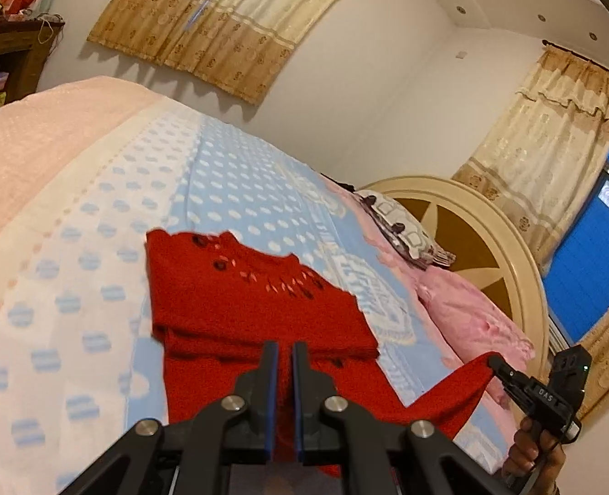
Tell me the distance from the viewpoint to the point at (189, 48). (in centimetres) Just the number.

135.7

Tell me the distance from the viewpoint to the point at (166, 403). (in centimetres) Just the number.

17.8

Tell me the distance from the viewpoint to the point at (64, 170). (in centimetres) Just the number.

29.1

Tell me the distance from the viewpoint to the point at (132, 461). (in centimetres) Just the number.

4.1

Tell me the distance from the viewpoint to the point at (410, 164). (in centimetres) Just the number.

164.1

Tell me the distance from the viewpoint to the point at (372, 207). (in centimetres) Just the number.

132.4

